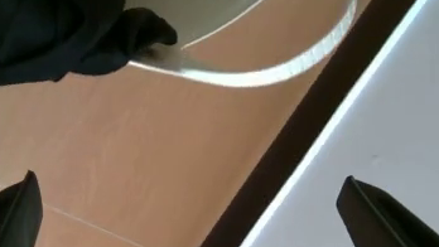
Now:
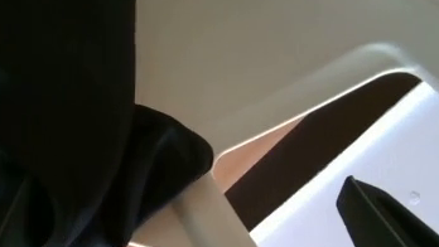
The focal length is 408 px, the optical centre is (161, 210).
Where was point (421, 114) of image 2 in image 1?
[367, 109]
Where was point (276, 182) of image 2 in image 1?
[268, 192]
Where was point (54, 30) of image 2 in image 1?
out of view
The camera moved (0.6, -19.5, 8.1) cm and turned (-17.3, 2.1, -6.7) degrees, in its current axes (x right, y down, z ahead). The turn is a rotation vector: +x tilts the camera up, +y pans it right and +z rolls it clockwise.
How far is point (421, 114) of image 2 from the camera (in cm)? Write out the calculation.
Same point in image 1: (367, 109)
Lens distortion: small
With the camera's turn undone = (367, 109) rotated by (17.3, -2.1, 6.7) degrees = (391, -5)
Shift in y = -5 - 114 = -119 px
Pixels from centre = -5 - 210 = -215 px
Depth = (focal length * move down - pixels from centre * move ahead) / shift = (408 * (-19.5) - (-215) * 8.1) / (-119) = (-7956 - (-1741.5)) / (-119) = -6214.5 / (-119) = 52.2 cm
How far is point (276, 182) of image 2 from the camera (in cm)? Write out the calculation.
Same point in image 1: (268, 192)
Lens distortion: small
With the camera's turn undone = (268, 192) rotated by (17.3, -2.1, 6.7) degrees = (267, 77)
Shift in y = 77 - 182 = -105 px
Pixels from centre = 77 - 210 = -133 px
Depth = (focal length * move down - pixels from centre * move ahead) / shift = (408 * (-19.5) - (-133) * 8.1) / (-105) = (-7956 - (-1077.3)) / (-105) = -6878.7 / (-105) = 65.5 cm
